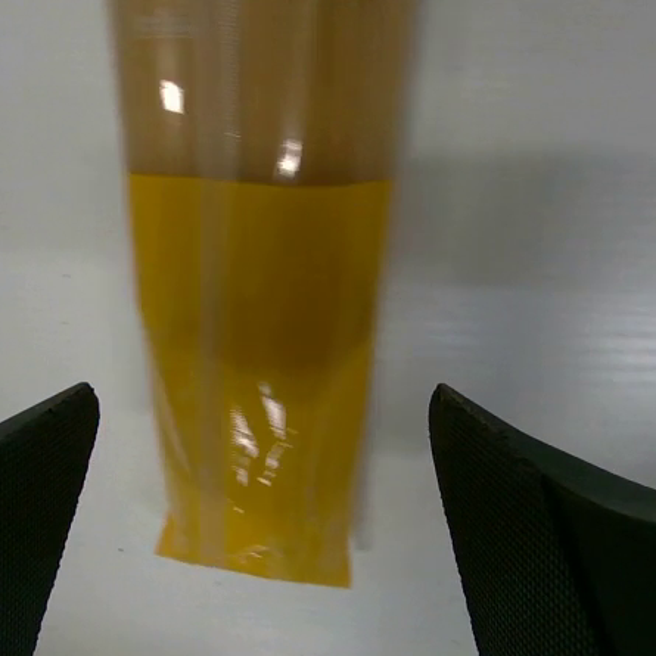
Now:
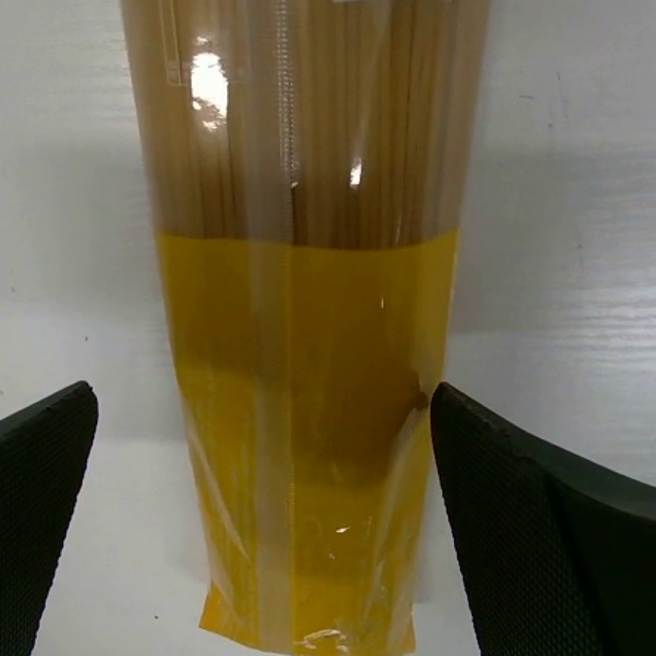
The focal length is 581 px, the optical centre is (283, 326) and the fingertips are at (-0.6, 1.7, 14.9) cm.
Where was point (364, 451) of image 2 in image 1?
[295, 382]
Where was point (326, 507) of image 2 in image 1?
[260, 433]
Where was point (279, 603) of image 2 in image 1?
[215, 520]
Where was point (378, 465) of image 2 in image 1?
[310, 392]
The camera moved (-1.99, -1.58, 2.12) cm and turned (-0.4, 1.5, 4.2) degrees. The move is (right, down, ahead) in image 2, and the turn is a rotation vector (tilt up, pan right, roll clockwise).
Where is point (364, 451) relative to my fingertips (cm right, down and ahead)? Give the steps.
Same point in image 1: (295, 382)
Lens distortion: small
Without the rotation = (295, 382) rotated by (0.4, -1.5, -4.2) degrees = (284, 377)
Parallax in x = 284 - 364 = -80 px
Pixels from centre = 284 - 283 = 1 px
Depth = (focal length * move right - pixels from centre * move ahead) / parallax = (581 * (-1.99) - 1 * 2.12) / (-80) = (-1156.19 - 2.12) / (-80) = -1158.31 / (-80) = 14.5 cm
Right of the camera = (x - centre x) * depth / focal length = (364 - 283) * 14.5 / 581 = 2.0 cm
Down from the camera = (y - centre y) * depth / focal length = (451 - 326) * 14.5 / 581 = 3.1 cm
From the fingertips = (right, down, depth) - fingertips = (2.0, 3.1, 14.5) - (-0.6, 1.7, 14.9) = (2.6, 1.4, -0.4) cm
Between the fingers? maybe
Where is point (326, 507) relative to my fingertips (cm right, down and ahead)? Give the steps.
Same point in image 1: (260, 433)
Lens distortion: small
Without the rotation = (260, 433) rotated by (0.4, -1.5, -4.2) degrees = (253, 431)
Parallax in y = 431 - 507 = -76 px
Pixels from centre = 431 - 326 = 105 px
Depth = (focal length * move down - pixels from centre * move ahead) / parallax = (581 * (-1.58) - 105 * 2.12) / (-76) = (-917.98 - 222.6) / (-76) = -1140.58 / (-76) = 15.0 cm
Right of the camera = (x - centre x) * depth / focal length = (326 - 283) * 15.0 / 581 = 1.1 cm
Down from the camera = (y - centre y) * depth / focal length = (507 - 326) * 15.0 / 581 = 4.7 cm
From the fingertips = (right, down, depth) - fingertips = (1.1, 4.7, 15.0) - (-0.6, 1.7, 14.9) = (1.7, 3.0, 0.1) cm
Between the fingers? no
